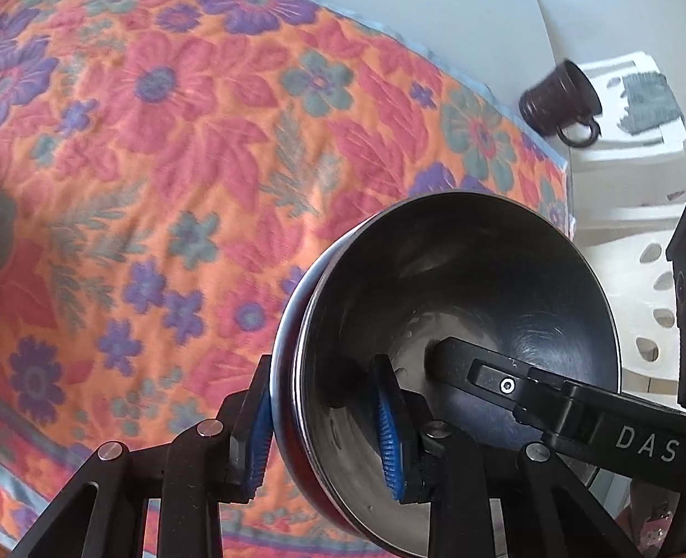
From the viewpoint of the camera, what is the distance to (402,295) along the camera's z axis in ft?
0.42

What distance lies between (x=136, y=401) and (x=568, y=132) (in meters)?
0.54

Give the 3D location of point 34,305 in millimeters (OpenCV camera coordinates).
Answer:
(-190, 17, 144)

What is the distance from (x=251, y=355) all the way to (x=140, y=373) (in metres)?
0.07

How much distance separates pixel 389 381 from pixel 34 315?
20.8 centimetres

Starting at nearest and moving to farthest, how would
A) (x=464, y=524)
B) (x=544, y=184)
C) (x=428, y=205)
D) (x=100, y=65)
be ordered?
(x=464, y=524)
(x=428, y=205)
(x=100, y=65)
(x=544, y=184)

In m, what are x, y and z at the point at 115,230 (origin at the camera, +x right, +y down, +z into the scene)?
(-0.139, -0.030, 0.173)

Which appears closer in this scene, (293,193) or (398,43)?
(293,193)

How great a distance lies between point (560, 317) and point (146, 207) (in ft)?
0.75

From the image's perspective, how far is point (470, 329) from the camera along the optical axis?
5.50 inches

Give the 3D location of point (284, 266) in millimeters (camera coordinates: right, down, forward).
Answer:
(-36, -8, 210)

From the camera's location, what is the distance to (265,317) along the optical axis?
7.95 inches

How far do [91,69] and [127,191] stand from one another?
0.12m

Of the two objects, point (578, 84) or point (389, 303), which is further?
point (578, 84)

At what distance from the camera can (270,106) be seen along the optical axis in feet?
0.72

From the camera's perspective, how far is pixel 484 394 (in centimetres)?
11.5

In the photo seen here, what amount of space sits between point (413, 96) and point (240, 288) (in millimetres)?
222

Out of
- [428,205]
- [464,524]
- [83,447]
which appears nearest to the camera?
[464,524]

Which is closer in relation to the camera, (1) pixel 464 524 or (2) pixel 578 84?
(1) pixel 464 524

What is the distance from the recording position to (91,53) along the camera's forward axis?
0.17 metres

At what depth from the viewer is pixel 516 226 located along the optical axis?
115 millimetres

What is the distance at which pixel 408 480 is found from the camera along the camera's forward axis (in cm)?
6.6

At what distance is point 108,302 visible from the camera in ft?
0.55
